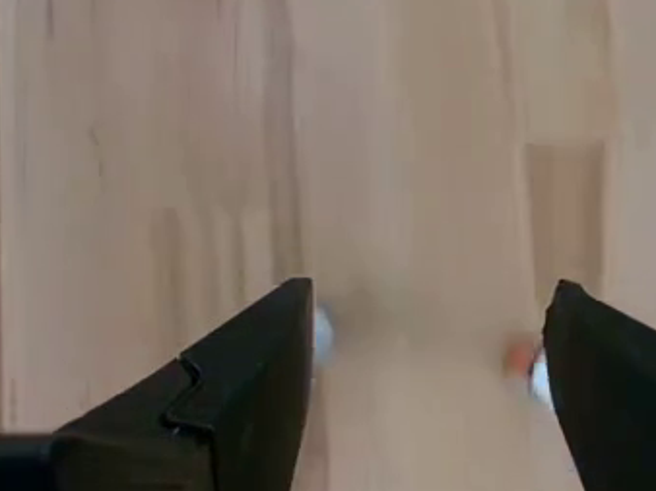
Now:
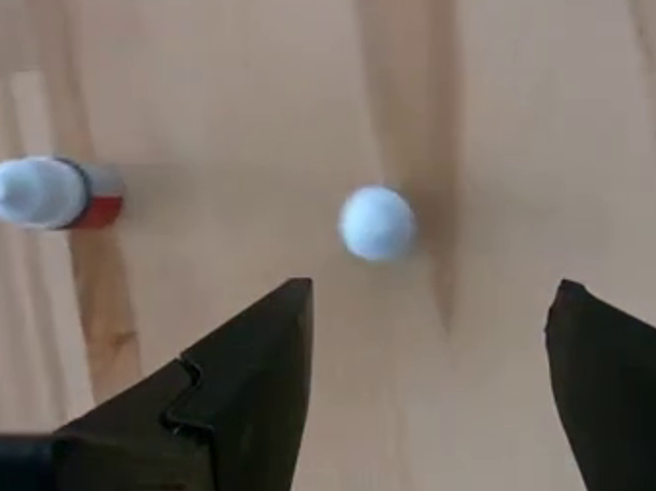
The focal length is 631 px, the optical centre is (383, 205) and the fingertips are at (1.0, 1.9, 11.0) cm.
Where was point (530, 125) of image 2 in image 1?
[654, 293]
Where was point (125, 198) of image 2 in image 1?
[330, 328]
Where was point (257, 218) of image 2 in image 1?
[436, 350]
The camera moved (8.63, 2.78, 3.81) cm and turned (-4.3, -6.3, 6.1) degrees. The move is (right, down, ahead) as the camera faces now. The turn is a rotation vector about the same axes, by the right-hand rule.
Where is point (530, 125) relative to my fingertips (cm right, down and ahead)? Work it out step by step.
Match in image 1: (654, 293)
Lens distortion: small
Corrected for the turn = (654, 293) rotated by (4.3, 6.3, -6.1) degrees = (744, 214)
Parallax in x = 744 - 530 = 214 px
Pixels from centre = 744 - 383 = 361 px
Depth = (focal length · move right - pixels from centre · move ahead) / parallax = (631 · 8.63 - 361 · 3.81) / 214 = (5445.53 - 1375.41) / 214 = 4070.12 / 214 = 19.0 cm
Right of the camera = (x - centre x) · depth / focal length = (530 - 383) · 19.0 / 631 = 4.4 cm
Down from the camera = (y - centre y) · depth / focal length = (125 - 205) · 19.0 / 631 = -2.4 cm
Offset = (right, down, depth) - fingertips = (4.4, -2.4, 19.0) - (1.0, 1.9, 11.0) = (3.4, -4.3, 8.0) cm
Is that point where the fingertips would close? no
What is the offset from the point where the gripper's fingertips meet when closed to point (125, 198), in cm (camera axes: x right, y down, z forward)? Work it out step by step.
Match in image 1: (330, 328)
Lens distortion: small
Corrected for the turn = (330, 328) rotated by (4.3, 6.3, -6.1) degrees = (410, 280)
Parallax in x = 410 - 125 = 285 px
Pixels from centre = 410 - 383 = 27 px
Depth = (focal length · move right - pixels from centre · move ahead) / parallax = (631 · 8.63 - 27 · 3.81) / 285 = (5445.53 - 102.87) / 285 = 5342.66 / 285 = 18.7 cm
Right of the camera = (x - centre x) · depth / focal length = (125 - 383) · 18.7 / 631 = -7.6 cm
Down from the camera = (y - centre y) · depth / focal length = (198 - 205) · 18.7 / 631 = -0.2 cm
Offset = (right, down, depth) - fingertips = (-7.6, -0.2, 18.7) - (1.0, 1.9, 11.0) = (-8.6, -2.1, 7.7) cm
Is that point where the fingertips would close? no
